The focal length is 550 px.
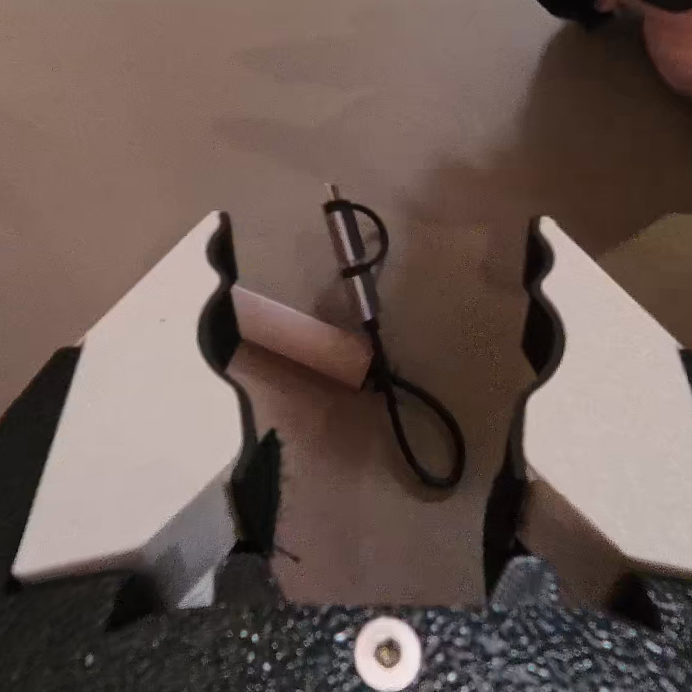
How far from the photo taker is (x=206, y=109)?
26.1 cm

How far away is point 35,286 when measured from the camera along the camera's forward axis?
10.82 inches

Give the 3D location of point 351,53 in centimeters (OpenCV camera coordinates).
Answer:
(0.3, -14.2, 24.8)

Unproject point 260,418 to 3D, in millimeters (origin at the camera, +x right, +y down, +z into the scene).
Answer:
(-36, 29, 253)

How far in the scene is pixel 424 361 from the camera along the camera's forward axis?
240 millimetres

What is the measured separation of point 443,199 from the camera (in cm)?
24.0

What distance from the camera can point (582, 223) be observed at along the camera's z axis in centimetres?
22.9

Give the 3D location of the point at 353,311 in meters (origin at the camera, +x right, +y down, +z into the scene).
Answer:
(0.005, -0.018, 0.246)

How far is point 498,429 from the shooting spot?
0.234m

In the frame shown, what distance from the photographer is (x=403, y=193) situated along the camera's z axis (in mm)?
243

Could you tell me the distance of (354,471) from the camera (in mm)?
244

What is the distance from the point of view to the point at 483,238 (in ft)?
0.775
